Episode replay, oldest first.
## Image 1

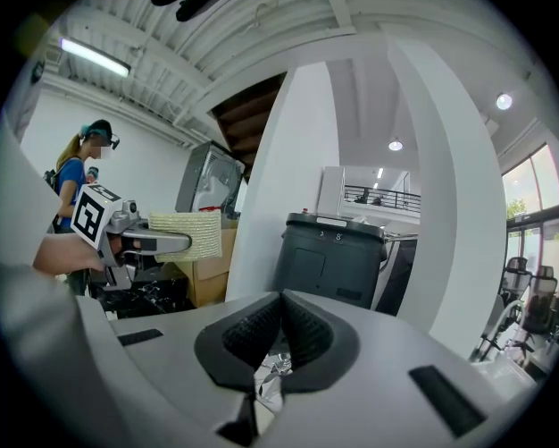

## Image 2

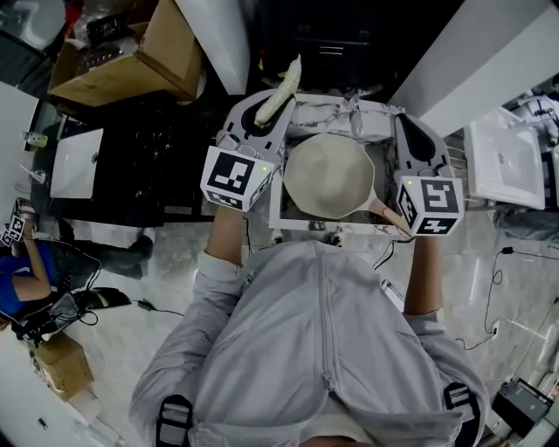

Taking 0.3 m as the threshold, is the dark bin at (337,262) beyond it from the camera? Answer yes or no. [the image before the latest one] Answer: yes
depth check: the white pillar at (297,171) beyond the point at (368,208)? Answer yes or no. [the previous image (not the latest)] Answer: no
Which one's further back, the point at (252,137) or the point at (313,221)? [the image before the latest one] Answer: point at (252,137)
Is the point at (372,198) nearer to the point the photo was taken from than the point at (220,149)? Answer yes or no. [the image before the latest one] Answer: no
